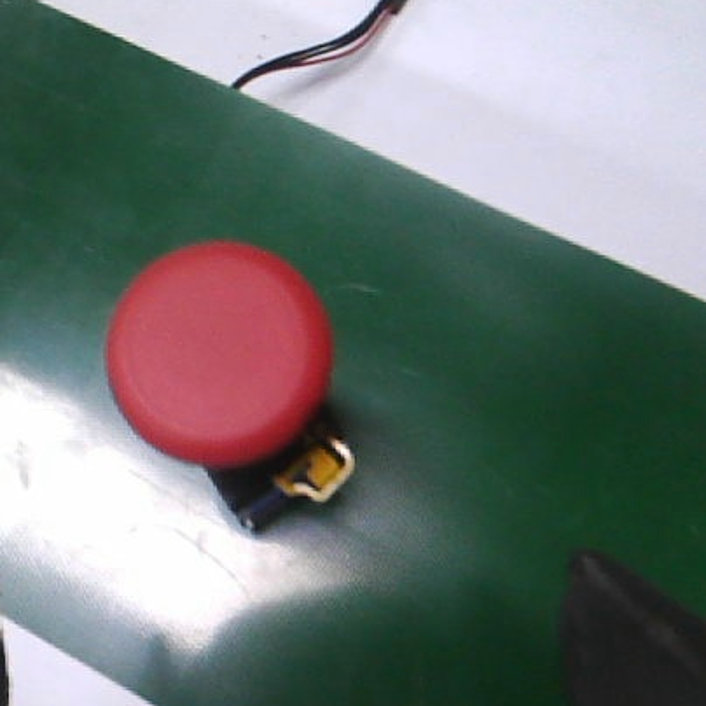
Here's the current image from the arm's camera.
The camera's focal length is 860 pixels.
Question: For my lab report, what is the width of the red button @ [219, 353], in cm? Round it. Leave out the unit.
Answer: 4

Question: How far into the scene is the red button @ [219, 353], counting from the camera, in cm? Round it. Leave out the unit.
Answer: 14

